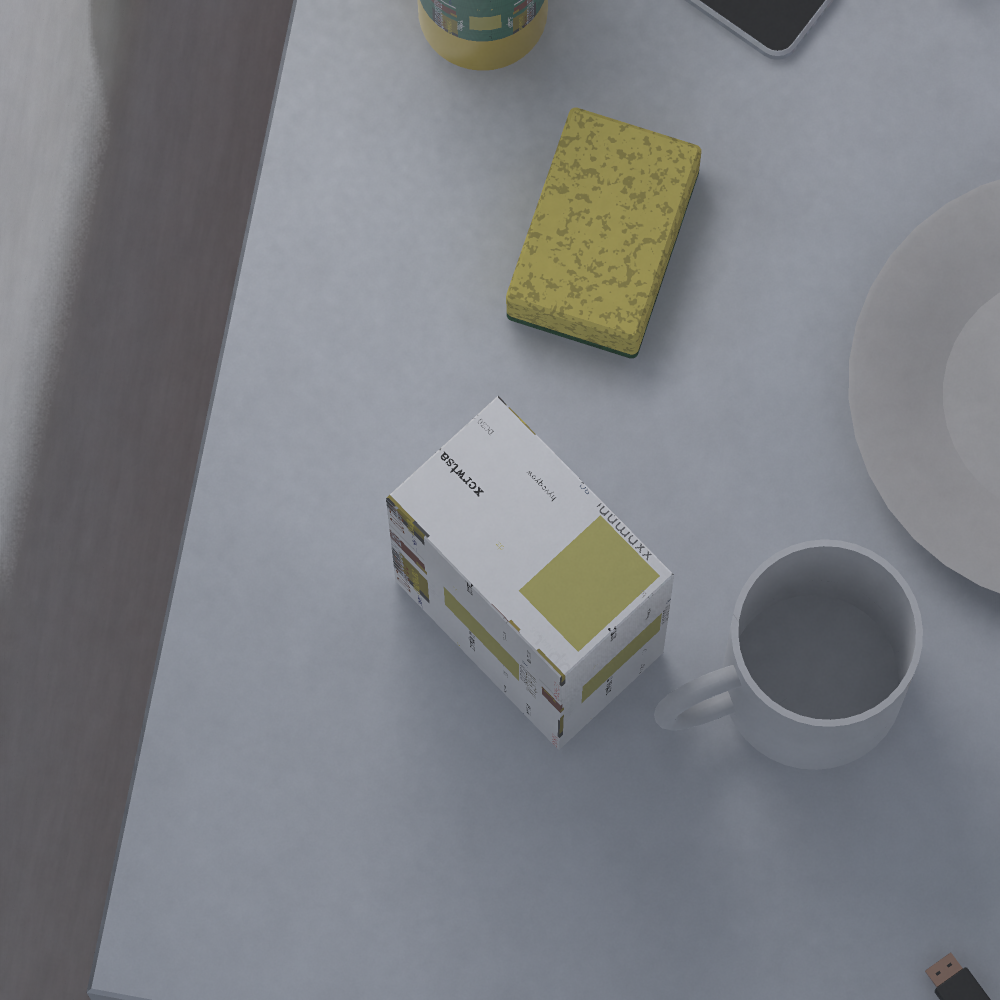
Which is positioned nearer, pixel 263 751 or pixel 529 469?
pixel 529 469

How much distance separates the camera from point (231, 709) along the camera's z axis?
2.079m

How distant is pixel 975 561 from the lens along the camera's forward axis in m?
2.073

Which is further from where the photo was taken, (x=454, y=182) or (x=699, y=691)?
(x=454, y=182)

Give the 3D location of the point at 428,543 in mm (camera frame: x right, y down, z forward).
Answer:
(-30, 18, 1941)

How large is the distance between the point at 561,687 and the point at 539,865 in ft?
0.486

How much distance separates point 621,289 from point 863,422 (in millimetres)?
123

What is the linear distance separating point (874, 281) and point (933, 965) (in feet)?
1.011

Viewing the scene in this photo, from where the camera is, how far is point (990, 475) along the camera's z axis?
2.099 meters

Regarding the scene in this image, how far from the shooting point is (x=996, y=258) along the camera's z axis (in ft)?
6.949

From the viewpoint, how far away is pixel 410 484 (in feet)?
6.376

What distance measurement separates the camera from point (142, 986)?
2.049m

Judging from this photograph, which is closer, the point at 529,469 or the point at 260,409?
the point at 529,469

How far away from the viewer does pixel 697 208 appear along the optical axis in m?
2.134

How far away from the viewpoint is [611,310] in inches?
82.21

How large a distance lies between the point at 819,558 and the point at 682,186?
0.195m

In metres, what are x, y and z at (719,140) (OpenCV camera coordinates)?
(0.101, -0.165, 2.142)

